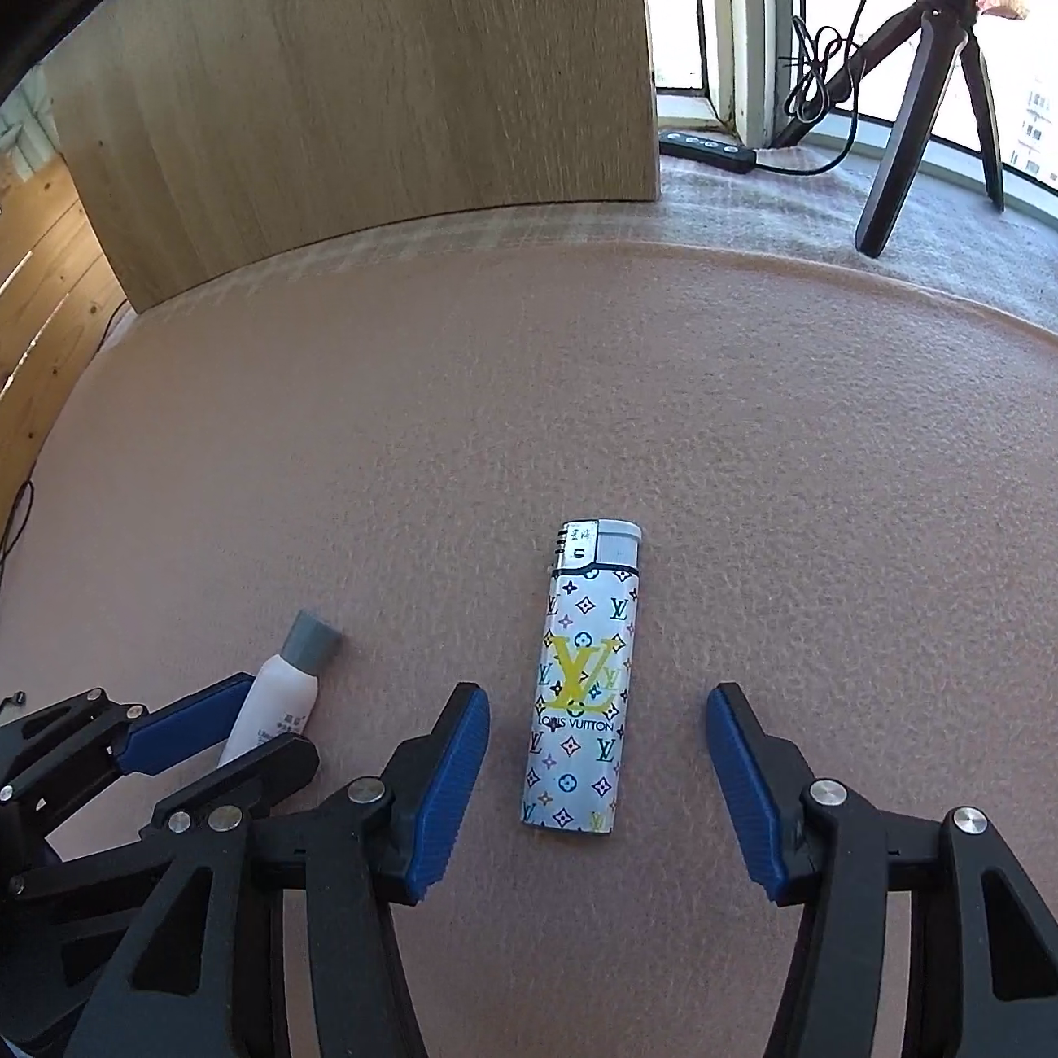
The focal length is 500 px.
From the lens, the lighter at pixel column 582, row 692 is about 12.1 cm away.
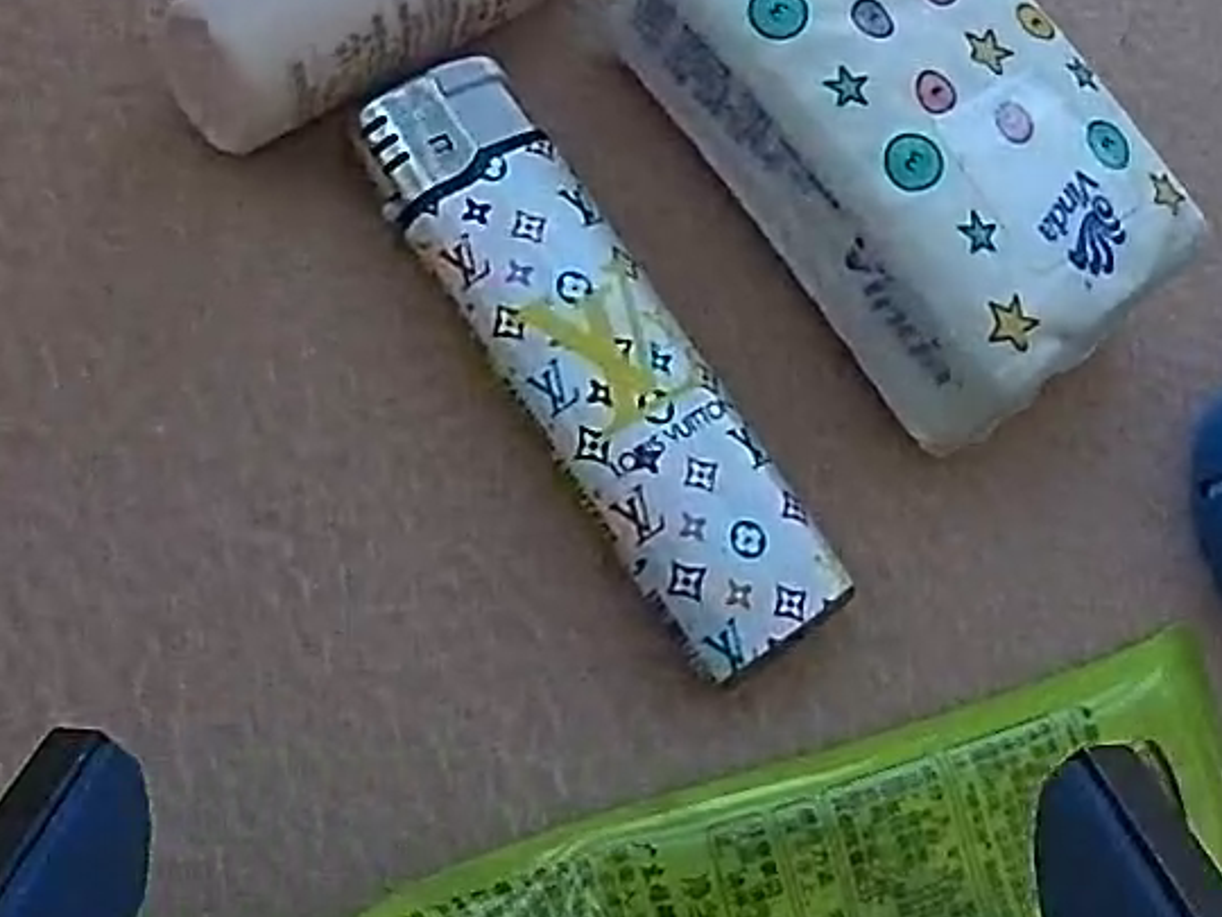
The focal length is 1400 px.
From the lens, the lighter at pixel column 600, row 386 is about 15.9 cm away.
